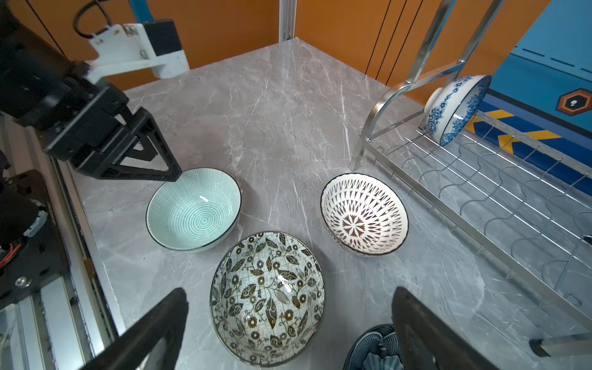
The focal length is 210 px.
Q1. To bring the blue-floral white bowl at <455, 104> to the middle of the view, should the viewport pan right or left?
A1. right

Q2. Suppose the image is mirrored across its horizontal midline. Is the blue-floral white bowl at <455, 104> then right or left of centre?
A2. right

